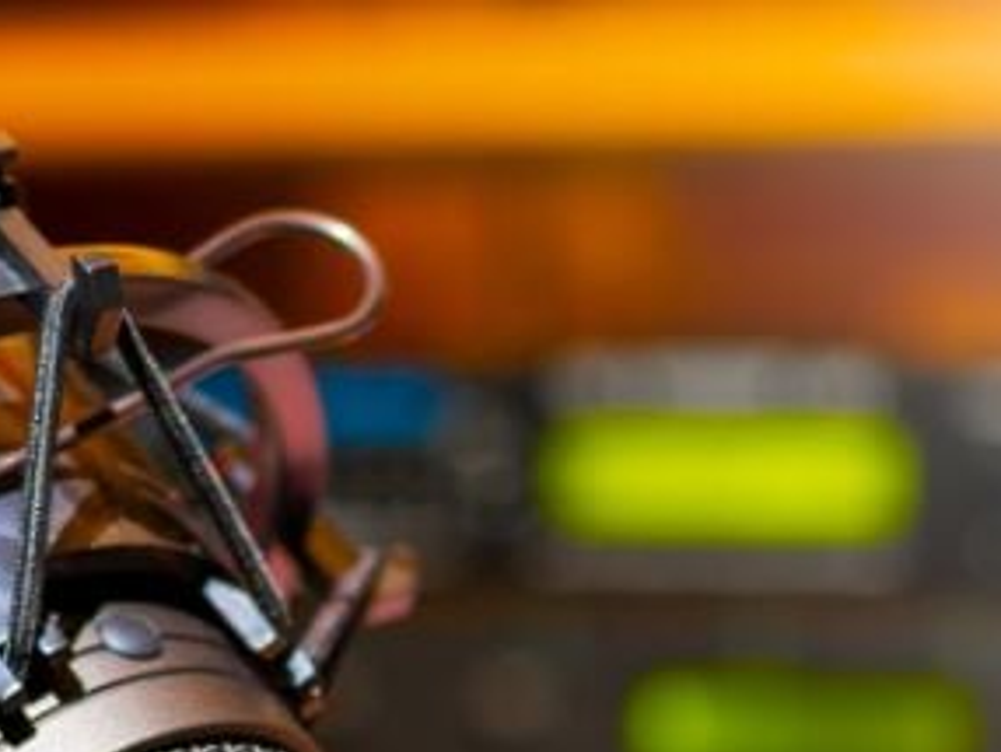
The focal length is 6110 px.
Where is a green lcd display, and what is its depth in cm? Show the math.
Position in the image: (729, 477)
Edges: (537, 477), (918, 480)
Size in the image = √((918 - 537)² + (480 - 477)²) = 381 px
Physical size ≈ 8.4 cm
Depth = focal length × physical size / size in the image = 6110 × 8.4 / 381 = 134.7 cm
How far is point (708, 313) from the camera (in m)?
1.402
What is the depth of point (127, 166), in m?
1.401
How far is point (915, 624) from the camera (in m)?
1.336
